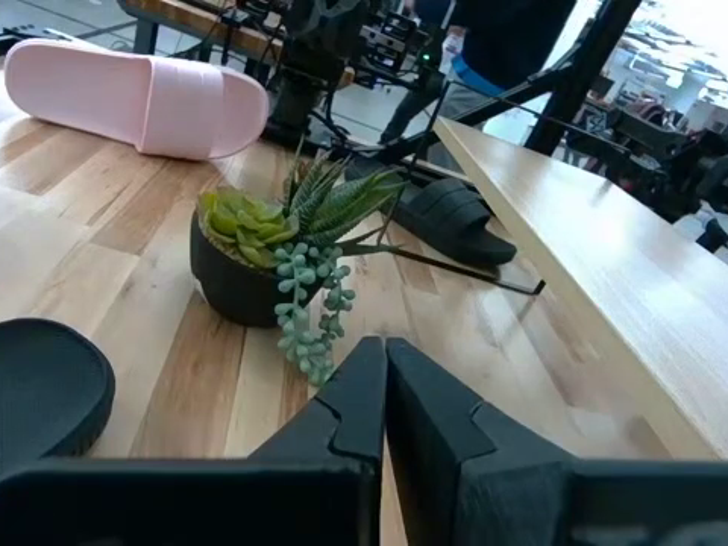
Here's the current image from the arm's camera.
- How is the small succulent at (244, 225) positioned relative to the gripper's fingertips? Answer with x, y, z in cm, where the camera axes are x right, y down, z forward.
= -7.4, -5.1, 19.8
